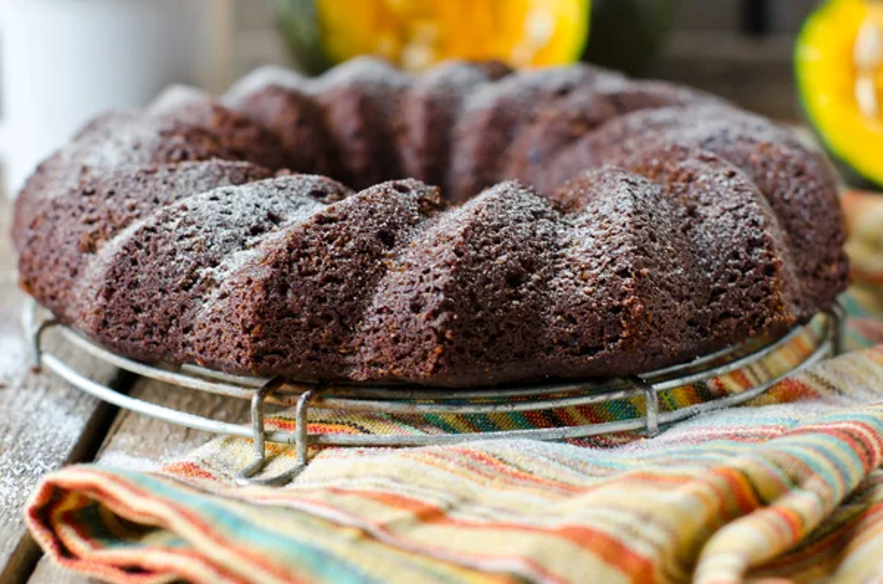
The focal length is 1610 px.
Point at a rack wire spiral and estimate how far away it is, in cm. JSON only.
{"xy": [424, 396], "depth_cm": 47.1}
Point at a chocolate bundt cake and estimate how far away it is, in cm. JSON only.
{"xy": [431, 224], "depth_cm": 49.1}
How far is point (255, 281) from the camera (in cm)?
46.9
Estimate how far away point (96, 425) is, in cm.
52.1
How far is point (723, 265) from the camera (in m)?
0.501
